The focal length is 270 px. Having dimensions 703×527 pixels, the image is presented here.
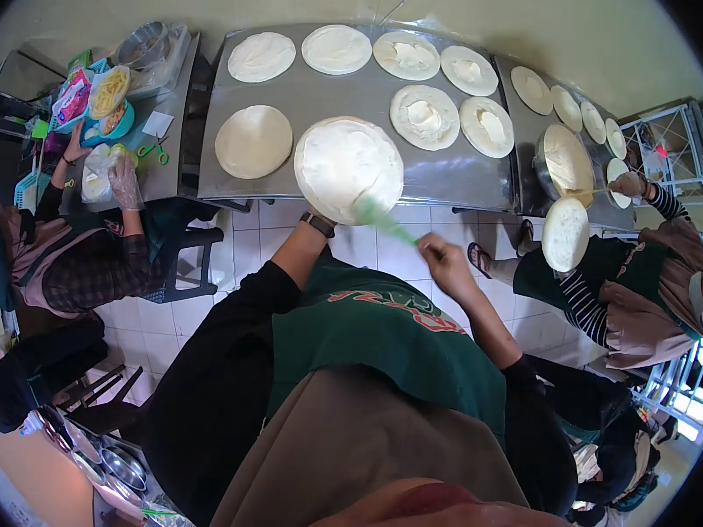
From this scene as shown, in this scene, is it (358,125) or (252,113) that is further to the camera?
(252,113)

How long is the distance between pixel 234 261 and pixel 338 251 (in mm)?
556

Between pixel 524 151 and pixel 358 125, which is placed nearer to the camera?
pixel 358 125

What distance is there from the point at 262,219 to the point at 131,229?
81.1 centimetres

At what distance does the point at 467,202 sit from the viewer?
0.69 metres

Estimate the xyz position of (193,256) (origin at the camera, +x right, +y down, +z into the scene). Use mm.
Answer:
(-859, -38, 1290)

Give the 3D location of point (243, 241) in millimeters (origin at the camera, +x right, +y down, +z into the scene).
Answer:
(-562, -112, 1330)

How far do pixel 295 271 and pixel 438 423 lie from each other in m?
0.31

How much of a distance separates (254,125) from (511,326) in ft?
5.68

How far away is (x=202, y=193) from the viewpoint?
61.0 cm

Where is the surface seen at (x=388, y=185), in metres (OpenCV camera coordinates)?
(0.066, -0.138, 0.463)

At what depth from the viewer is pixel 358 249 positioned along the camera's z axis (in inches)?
53.67

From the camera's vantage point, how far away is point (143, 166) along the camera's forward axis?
1.809ft

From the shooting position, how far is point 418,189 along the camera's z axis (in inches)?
26.69

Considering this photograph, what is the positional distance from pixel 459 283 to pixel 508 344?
131 millimetres

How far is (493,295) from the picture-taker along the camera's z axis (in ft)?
4.85

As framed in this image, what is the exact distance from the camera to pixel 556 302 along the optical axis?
25.73 inches

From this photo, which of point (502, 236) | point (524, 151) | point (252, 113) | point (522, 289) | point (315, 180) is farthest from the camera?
point (502, 236)

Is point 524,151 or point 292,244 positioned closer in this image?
point 292,244

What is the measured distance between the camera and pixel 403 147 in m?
0.65

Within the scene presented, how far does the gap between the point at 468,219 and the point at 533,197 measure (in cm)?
69.5

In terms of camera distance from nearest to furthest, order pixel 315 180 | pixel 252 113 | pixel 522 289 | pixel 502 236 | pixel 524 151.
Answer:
pixel 315 180
pixel 252 113
pixel 524 151
pixel 522 289
pixel 502 236

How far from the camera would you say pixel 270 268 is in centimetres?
41.4
